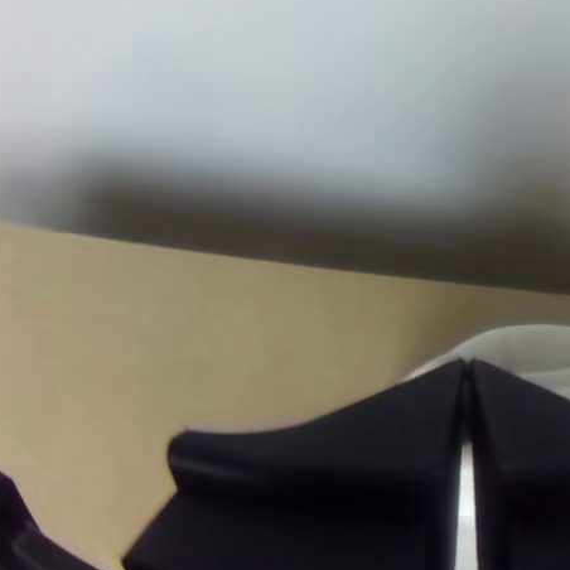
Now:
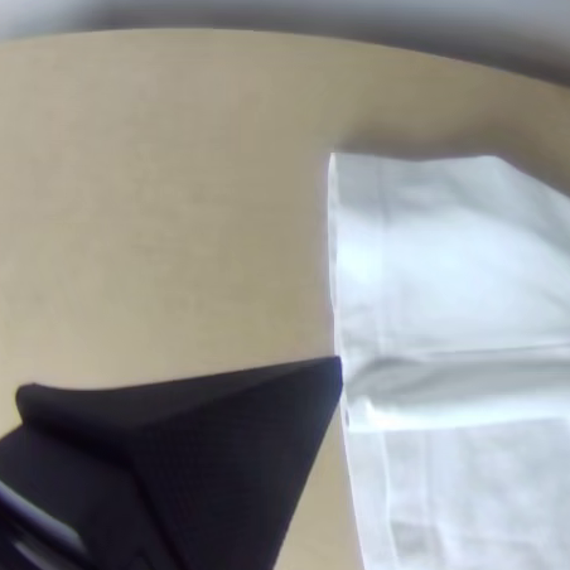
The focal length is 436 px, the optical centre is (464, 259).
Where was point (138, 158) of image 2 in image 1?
[157, 426]
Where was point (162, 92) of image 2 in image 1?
[176, 340]
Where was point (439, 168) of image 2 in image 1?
hidden
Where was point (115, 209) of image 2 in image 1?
[138, 488]
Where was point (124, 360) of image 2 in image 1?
out of view
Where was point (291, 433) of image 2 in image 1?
on the gripper
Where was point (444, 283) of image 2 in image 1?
hidden
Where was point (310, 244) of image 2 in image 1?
hidden
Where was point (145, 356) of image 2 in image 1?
out of view
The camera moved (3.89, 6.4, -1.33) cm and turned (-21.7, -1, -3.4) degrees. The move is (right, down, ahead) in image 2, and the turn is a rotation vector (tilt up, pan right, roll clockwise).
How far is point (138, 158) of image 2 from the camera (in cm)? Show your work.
Same point in image 1: (157, 426)
Lens distortion: too large to triangulate
Depth by eye ≈ 19.1 cm
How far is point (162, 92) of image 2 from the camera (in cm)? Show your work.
Same point in image 1: (176, 340)
Lens distortion: too large to triangulate
Depth by eye ≈ 20.9 cm
